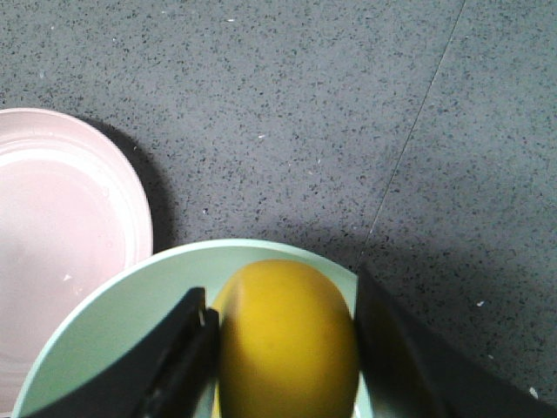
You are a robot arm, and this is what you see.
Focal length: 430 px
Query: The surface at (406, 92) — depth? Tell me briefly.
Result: Relative to the camera, the surface at (406, 92) sits at a depth of 12.1 in.
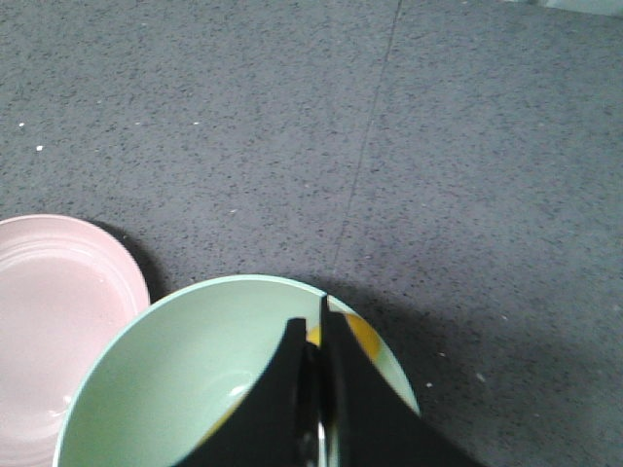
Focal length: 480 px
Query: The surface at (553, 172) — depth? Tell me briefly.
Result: Relative to the camera, the surface at (553, 172) sits at a depth of 16.4 in.
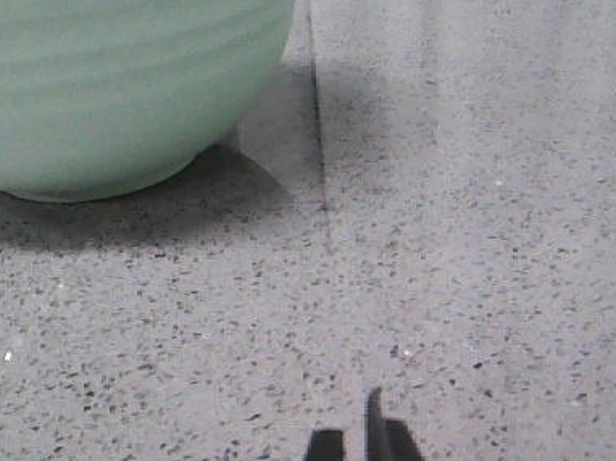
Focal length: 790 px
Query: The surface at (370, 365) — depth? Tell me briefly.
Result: Relative to the camera, the surface at (370, 365) sits at a depth of 8.5 in.
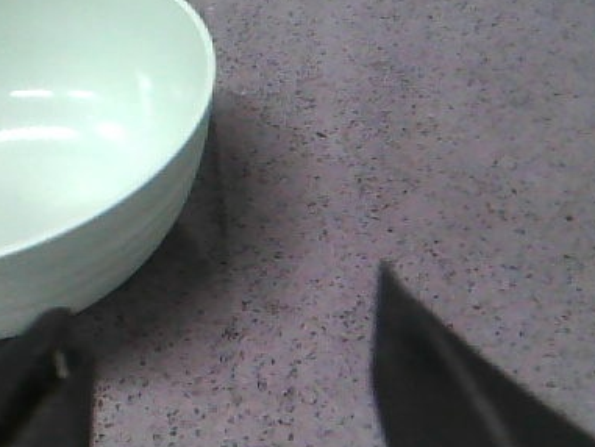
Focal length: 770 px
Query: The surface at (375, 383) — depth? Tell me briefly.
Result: Relative to the camera, the surface at (375, 383) sits at a depth of 4.7 in.
